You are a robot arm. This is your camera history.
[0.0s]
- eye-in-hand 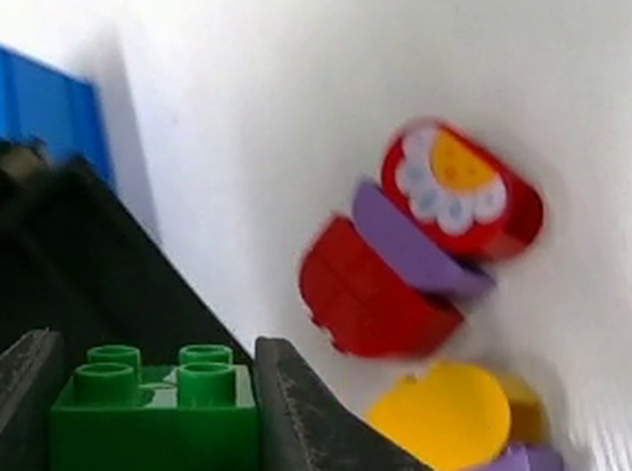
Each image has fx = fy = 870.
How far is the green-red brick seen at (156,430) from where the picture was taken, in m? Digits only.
0.128
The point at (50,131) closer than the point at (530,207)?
No.
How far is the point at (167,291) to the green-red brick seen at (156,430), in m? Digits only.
0.094
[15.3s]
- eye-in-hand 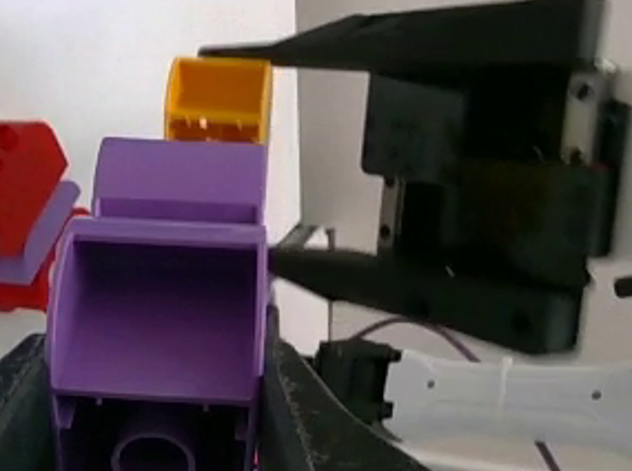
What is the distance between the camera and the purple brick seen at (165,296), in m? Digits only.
0.139
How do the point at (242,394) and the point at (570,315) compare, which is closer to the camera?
point at (242,394)
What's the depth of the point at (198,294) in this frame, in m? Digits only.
0.140
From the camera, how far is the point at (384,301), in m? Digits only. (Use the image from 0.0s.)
0.360
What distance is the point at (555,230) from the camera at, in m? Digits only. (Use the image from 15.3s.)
0.284
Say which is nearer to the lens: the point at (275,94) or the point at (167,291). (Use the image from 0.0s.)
point at (167,291)
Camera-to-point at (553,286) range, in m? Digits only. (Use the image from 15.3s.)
0.283
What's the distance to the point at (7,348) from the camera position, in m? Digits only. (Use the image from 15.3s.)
0.435
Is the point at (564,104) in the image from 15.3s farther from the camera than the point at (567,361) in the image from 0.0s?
No.
